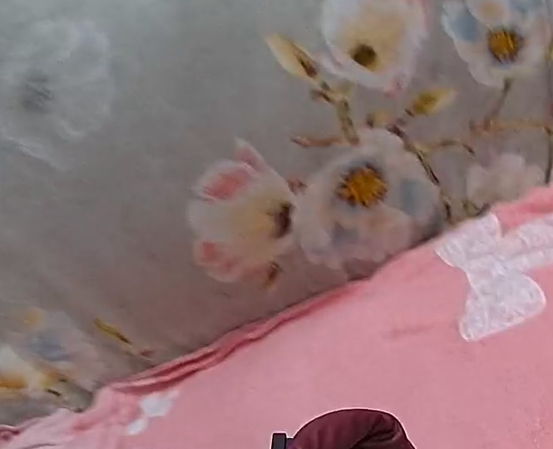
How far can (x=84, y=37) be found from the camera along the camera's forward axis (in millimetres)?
636

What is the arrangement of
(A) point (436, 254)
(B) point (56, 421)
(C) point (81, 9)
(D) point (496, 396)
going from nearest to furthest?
(D) point (496, 396) → (C) point (81, 9) → (A) point (436, 254) → (B) point (56, 421)

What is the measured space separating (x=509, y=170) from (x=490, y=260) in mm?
174

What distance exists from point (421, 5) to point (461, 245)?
34.4 centimetres

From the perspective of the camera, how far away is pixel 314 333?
0.713 metres

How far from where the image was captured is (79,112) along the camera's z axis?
67.2 cm

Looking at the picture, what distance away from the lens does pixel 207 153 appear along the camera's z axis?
0.692 meters

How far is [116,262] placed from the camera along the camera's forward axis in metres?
0.764

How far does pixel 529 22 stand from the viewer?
2.086 ft

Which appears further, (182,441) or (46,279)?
(46,279)

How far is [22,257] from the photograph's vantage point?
77.0 centimetres

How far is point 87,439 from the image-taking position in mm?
788

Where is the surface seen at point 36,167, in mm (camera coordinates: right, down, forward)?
(-352, -96, 706)

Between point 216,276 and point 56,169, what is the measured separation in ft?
0.950

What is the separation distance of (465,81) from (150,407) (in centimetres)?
71.5

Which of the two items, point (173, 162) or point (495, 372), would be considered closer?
point (495, 372)

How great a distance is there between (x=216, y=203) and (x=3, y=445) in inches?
24.82

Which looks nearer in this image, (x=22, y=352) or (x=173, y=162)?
(x=173, y=162)

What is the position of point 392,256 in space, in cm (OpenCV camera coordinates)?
(17.9, 4.7, 79.1)

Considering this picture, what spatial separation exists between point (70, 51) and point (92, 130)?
0.118m

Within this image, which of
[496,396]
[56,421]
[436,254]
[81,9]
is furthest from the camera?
[56,421]

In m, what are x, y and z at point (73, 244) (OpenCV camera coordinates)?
(-0.311, 0.021, 0.754)

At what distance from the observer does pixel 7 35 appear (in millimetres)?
633
